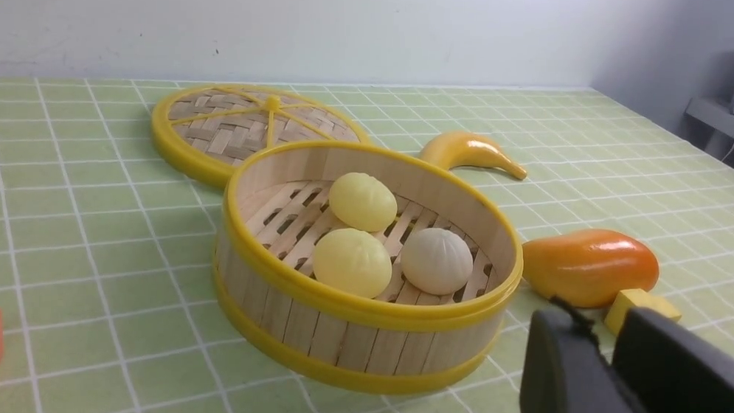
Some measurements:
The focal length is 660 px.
[request] Depth-wise, the spot at (77, 17) or the spot at (406, 328): which comes first?
[reply] the spot at (406, 328)
[request] Depth-wise, the spot at (679, 268) or the spot at (347, 363): which comes first?
[reply] the spot at (347, 363)
[request] Depth-wise, the spot at (256, 309) or the spot at (578, 101): which comes first?
[reply] the spot at (256, 309)
[request] Is the spot at (431, 336) less than 100 cm from the camera? Write 1 for yes and 0 for no.
[reply] 1
[request] How far is the spot at (679, 268) from the spot at (77, 17)?
[reply] Around 66 cm, point to point.
